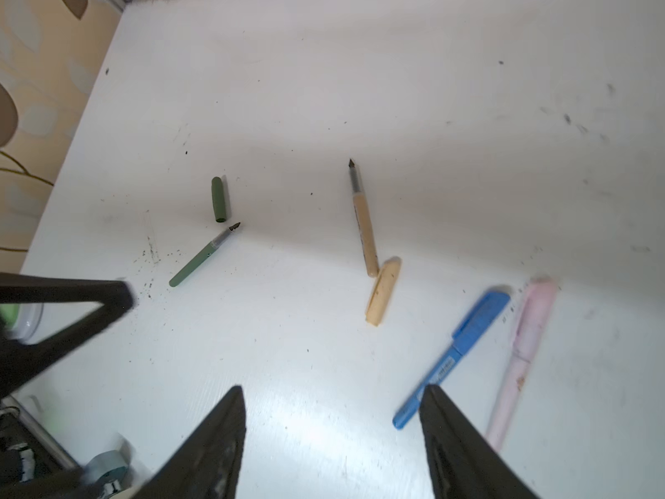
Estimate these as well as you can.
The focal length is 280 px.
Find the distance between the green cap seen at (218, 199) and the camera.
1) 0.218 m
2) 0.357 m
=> 2
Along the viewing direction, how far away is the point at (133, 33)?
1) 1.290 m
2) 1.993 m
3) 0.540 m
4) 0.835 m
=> 3
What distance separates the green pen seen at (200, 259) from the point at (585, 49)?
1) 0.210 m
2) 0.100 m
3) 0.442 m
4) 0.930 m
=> 3
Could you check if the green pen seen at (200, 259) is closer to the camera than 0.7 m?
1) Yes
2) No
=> 1
